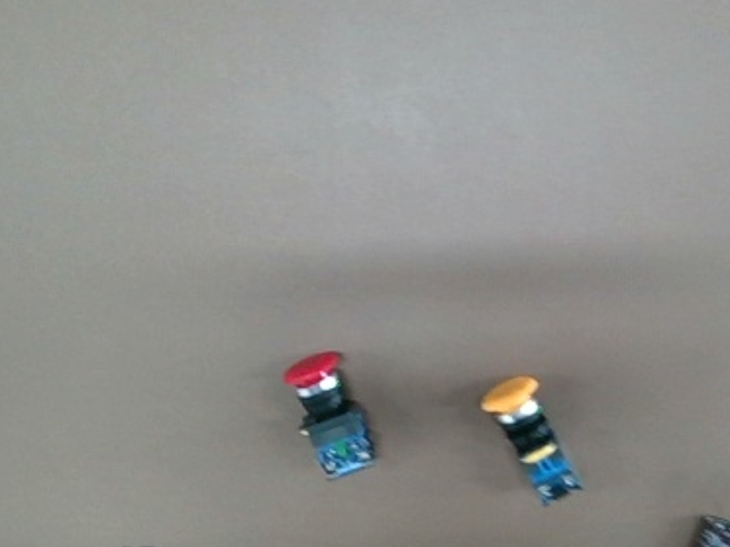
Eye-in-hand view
How far is the red button at pixel (324, 410) away from pixel (517, 320)? A rough figure will do. Answer: It's about 0.14 m.
does the red button at pixel (324, 410) exceed 0.31 m in distance from the camera Answer: yes
Less than 1 m from the camera: is that where pixel (497, 430) is? Answer: yes
What is the depth value of pixel (517, 320)? A rough figure will do. Answer: The camera is 0.50 m from pixel (517, 320).
What's the camera's distance to pixel (417, 447)? A rough figure will do. Answer: I'd estimate 0.52 m.
I need to know: is pixel (438, 451) over 0.7 m from the camera? Answer: no
